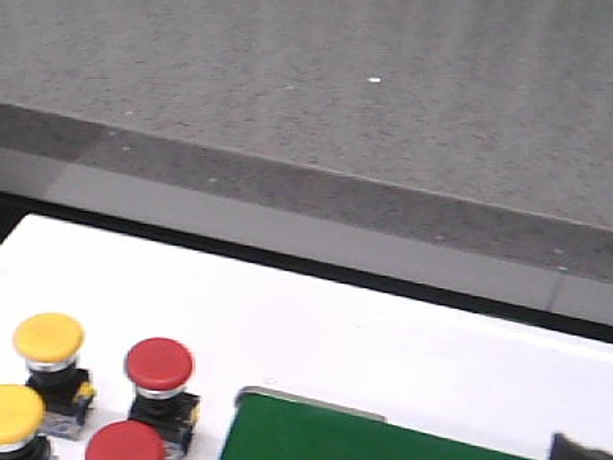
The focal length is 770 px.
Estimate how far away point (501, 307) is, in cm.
58.0
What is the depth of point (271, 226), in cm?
58.3
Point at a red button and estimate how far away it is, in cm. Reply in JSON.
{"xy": [158, 363], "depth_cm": 41.5}
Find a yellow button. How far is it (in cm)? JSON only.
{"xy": [3, 415], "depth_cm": 38.1}
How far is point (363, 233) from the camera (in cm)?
56.4
